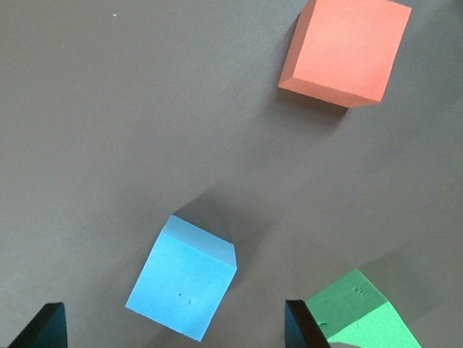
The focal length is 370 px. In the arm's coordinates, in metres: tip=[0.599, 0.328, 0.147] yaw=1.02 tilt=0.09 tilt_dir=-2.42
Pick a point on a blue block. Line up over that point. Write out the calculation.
Blue block: pixel (188, 272)
Where the gripper would land: (195, 245)
Offset right in the picture ≈ -0.004 m
Offset up in the picture ≈ -0.018 m
Picture right, in the arm's axes = (cos(yaw), sin(yaw)) = (cos(1.02), sin(1.02)) = (0.523, 0.852)
Picture up, in the arm's axes = (-sin(yaw), cos(yaw)) = (-0.852, 0.523)
Move = offset right * picture right + offset up * picture up = -0.004 * (0.523, 0.852) + (-0.018) * (-0.852, 0.523) = (0.013, -0.013) m
New position = tip + move = (0.599, 0.328) + (0.013, -0.013) = (0.612, 0.315) m
Length of the move = sqrt(0.013^2 + (-0.013)^2) = 0.018 m
Lined up before moving (within 0.02 m)? 0.018 < 0.02, so yes
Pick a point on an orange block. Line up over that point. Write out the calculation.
Orange block: pixel (348, 34)
Where the gripper would land: (195, 245)
Offset right in the picture ≈ 0.101 m
Offset up in the picture ≈ 0.138 m
Picture right, in the arm's axes = (cos(yaw), sin(yaw)) = (cos(1.02), sin(1.02)) = (0.523, 0.852)
Picture up, in the arm's axes = (-sin(yaw), cos(yaw)) = (-0.852, 0.523)
Move = offset right * picture right + offset up * picture up = 0.101 * (0.523, 0.852) + 0.138 * (-0.852, 0.523) = (-0.065, 0.158) m
New position = tip + move = (0.599, 0.328) + (-0.065, 0.158) = (0.534, 0.486) m
Length of the move = sqrt((-0.065)^2 + 0.158^2) = 0.171 m
Lined up before moving (within 0.02 m)? 0.171 >= 0.02, so no
